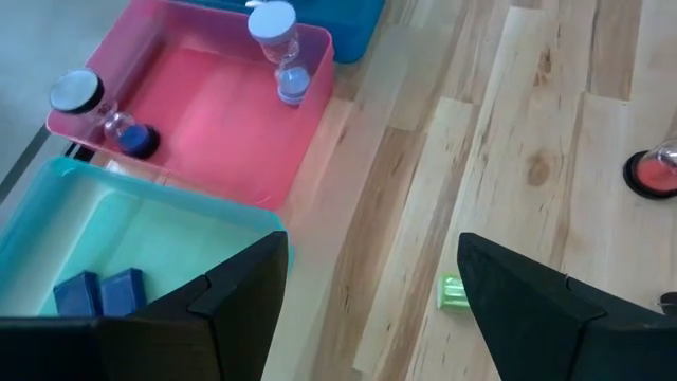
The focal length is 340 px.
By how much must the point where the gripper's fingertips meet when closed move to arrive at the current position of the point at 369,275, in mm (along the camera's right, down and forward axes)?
(16, 56, 205)

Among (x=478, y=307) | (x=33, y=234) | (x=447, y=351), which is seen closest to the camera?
(x=478, y=307)

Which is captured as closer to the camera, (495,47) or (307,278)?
(307,278)

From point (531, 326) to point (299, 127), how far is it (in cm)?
28.1

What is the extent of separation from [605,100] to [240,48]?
40.7 centimetres

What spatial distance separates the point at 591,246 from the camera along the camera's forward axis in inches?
11.66

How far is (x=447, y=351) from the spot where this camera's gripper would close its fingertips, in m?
0.222

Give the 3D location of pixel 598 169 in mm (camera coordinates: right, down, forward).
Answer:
(242, -23, 318)

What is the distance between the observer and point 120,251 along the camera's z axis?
357mm

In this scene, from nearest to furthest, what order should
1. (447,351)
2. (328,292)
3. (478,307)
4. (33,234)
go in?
(478,307) → (447,351) → (328,292) → (33,234)

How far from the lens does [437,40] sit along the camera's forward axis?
1.304ft

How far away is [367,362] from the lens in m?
0.290

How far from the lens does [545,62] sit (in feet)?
1.203

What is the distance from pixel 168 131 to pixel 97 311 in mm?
204

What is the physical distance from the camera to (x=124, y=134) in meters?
0.377

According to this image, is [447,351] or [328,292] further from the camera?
[328,292]

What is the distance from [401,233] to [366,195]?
5.1cm

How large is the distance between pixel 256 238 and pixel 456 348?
0.207 metres

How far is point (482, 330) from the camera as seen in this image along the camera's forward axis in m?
0.091

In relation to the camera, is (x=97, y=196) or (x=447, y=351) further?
(x=97, y=196)

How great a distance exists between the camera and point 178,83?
42.8 cm

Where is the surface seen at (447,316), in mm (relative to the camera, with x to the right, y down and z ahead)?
(92, 105, 293)

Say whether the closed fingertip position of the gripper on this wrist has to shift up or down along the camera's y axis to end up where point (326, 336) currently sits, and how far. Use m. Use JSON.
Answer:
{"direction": "down", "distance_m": 0.106}

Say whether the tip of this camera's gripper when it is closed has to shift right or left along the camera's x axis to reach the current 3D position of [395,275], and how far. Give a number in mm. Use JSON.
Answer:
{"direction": "right", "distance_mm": 39}

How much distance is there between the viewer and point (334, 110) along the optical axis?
0.383 metres

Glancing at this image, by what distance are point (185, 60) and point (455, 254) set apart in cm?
40.2

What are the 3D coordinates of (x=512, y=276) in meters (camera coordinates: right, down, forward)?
(0.038, 0.018, 0.076)
